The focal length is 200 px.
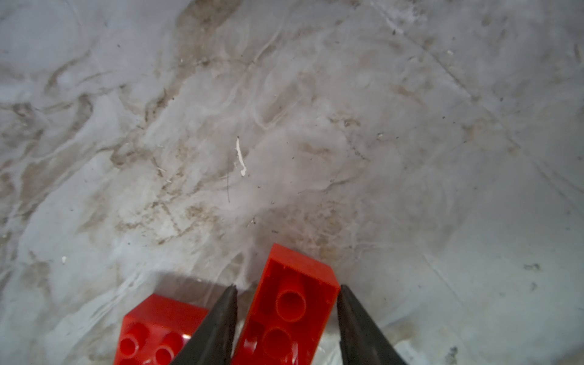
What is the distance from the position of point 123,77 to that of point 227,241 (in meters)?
0.101

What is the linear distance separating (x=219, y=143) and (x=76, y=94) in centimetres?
8.4

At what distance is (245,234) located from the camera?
0.357ft

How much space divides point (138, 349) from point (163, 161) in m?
0.082

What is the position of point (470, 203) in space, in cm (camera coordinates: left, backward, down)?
(-9.4, -10.5, 1.1)

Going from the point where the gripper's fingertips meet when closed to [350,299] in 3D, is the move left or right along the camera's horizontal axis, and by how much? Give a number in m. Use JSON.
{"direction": "right", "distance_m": 0.026}

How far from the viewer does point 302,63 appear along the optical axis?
108mm

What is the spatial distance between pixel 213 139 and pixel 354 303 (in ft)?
0.319

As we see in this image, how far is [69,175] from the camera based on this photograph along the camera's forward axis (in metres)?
0.112

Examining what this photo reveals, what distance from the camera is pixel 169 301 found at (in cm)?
10.7

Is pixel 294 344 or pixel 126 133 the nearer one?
pixel 294 344

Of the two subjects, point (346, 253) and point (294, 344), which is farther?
point (346, 253)

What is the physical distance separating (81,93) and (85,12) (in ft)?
0.137

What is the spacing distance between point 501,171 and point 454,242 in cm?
4.1

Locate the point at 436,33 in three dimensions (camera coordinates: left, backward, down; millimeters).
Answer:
(-77, -105, -71)

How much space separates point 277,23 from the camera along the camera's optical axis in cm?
10.8

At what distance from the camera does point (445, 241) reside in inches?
4.13

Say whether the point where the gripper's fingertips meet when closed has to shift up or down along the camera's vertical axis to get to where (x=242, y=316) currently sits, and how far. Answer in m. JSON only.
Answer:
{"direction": "down", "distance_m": 0.017}

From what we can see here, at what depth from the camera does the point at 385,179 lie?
0.348 ft

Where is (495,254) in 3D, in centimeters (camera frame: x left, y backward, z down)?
(-10.6, -10.4, 3.5)

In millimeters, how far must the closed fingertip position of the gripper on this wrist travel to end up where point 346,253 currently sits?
37

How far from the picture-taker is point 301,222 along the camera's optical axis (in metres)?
0.108

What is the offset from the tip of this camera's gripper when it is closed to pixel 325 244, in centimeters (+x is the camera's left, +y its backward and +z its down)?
(-2.1, -1.3, -1.9)

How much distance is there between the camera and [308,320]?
8.8 cm
